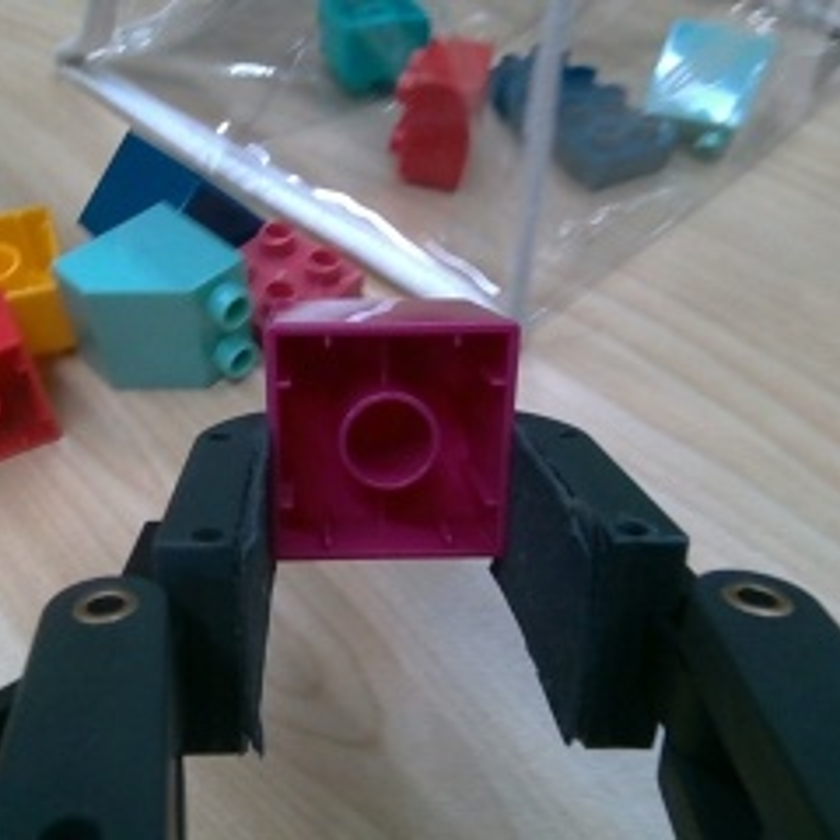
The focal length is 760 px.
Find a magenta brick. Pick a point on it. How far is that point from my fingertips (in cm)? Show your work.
Where the fingertips would meet: at (384, 464), depth ≈ 11.2 cm
Magenta brick: at (390, 432), depth ≈ 9.8 cm
Ahead = object depth - fingertip depth = 9.8 - 11.2 = -1.4 cm
Right of the fingertips ≈ 0.0 cm
Down from the fingertips ≈ -0.5 cm
Straight-line distance = √(ahead² + right² + down²) = √((-1.4)² + 0.0² + (-0.5)²) = 1.5 cm
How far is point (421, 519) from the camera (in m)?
0.098
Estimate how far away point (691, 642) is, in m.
0.067
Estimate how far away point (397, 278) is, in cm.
20.2
